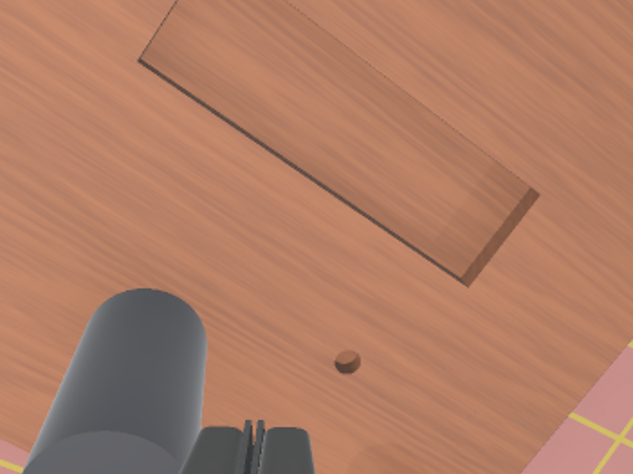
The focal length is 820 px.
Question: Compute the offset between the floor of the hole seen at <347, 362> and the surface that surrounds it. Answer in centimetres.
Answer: about 0.5 centimeters

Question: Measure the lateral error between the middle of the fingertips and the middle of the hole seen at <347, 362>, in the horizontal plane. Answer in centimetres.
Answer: about 3.0 centimeters

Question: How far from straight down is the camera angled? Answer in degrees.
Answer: about 17°

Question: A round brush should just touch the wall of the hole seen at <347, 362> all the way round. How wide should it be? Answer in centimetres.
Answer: about 0.6 centimeters

